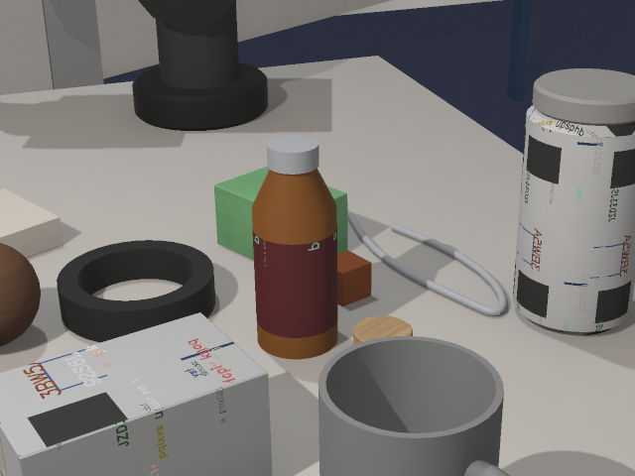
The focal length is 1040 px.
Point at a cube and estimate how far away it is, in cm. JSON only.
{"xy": [352, 278], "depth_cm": 68.9}
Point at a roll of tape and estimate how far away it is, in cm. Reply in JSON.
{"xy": [131, 267], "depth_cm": 72.7}
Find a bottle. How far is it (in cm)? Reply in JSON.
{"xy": [295, 253], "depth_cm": 60.3}
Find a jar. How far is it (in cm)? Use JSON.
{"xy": [577, 202], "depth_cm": 61.1}
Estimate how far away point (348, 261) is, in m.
0.70
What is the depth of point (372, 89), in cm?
113.0
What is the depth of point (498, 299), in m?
0.69
